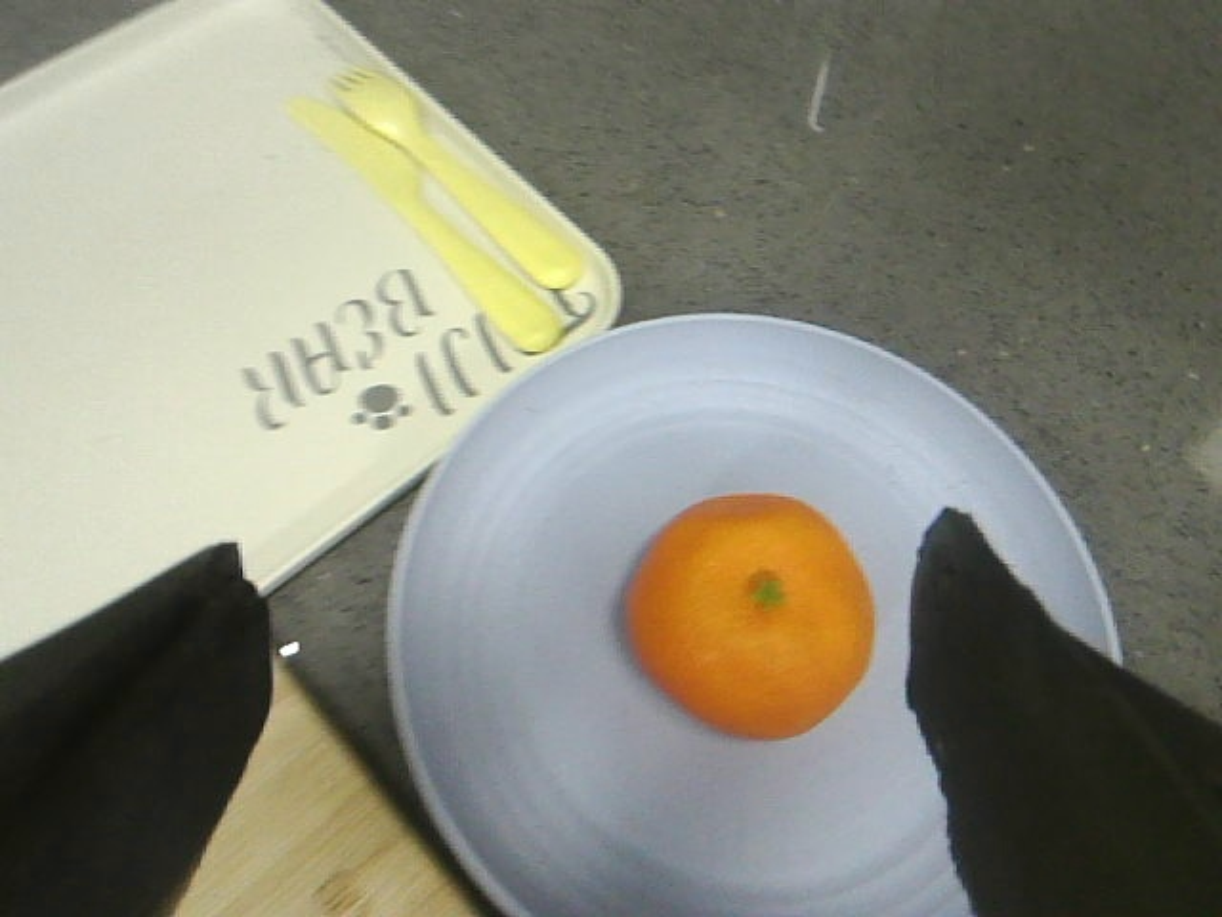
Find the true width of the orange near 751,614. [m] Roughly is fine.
0.07 m
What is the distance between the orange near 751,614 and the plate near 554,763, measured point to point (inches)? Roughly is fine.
3 in
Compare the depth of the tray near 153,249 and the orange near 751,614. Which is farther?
the tray
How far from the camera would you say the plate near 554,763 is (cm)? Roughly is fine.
29 cm
